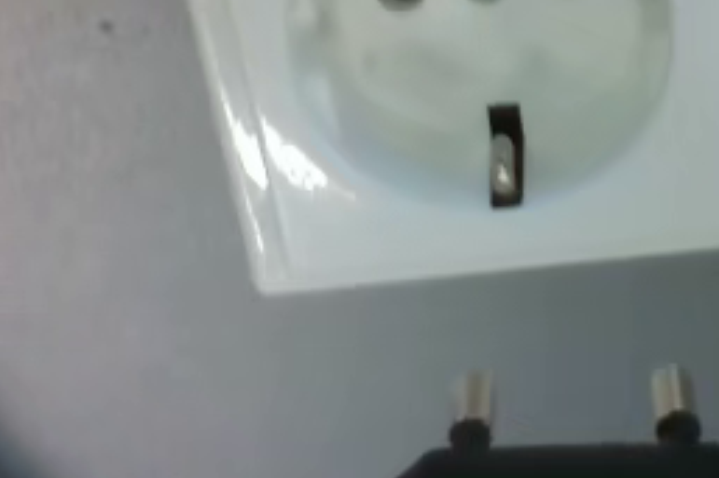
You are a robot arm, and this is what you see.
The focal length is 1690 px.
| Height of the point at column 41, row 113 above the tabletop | 0 in |
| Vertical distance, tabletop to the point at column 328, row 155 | 2 in |
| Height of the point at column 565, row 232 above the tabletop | 2 in |
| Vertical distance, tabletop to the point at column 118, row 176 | 0 in |
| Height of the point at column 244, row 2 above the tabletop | 2 in |
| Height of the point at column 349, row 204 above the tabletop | 2 in |
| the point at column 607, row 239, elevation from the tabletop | 2 in |
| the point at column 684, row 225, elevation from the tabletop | 2 in |
